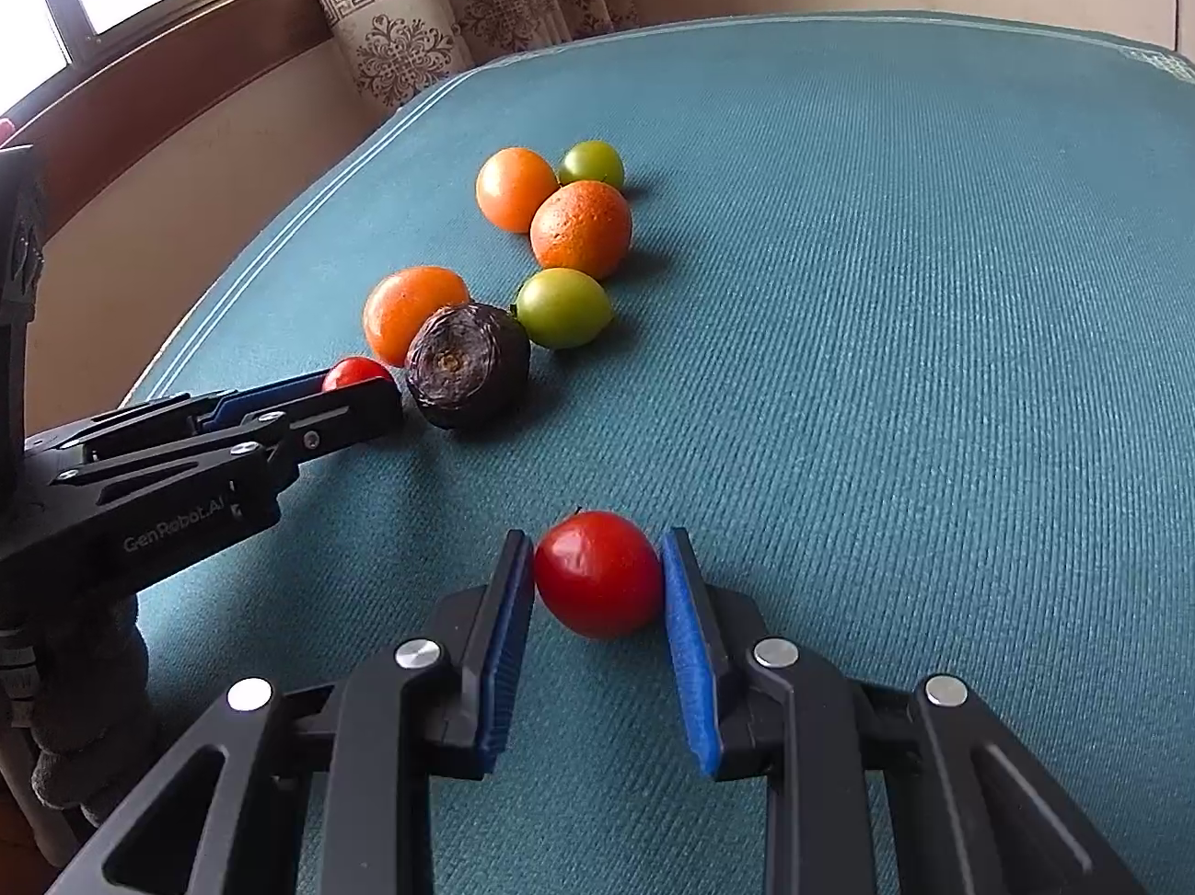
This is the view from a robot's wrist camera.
If you crop this photo a little at a time from the bottom edge, which of the green fruit located at (563, 307) or the red tomato located at (599, 577) gets cut off first?
The red tomato
Dragging both straight at the camera, does the red tomato located at (599, 577) reach it before the green fruit located at (563, 307)?
Yes
If a level laser beam moves downward across the image from its top, which of the red tomato located at (599, 577) or the green fruit located at (563, 307) does it cross first?
The green fruit
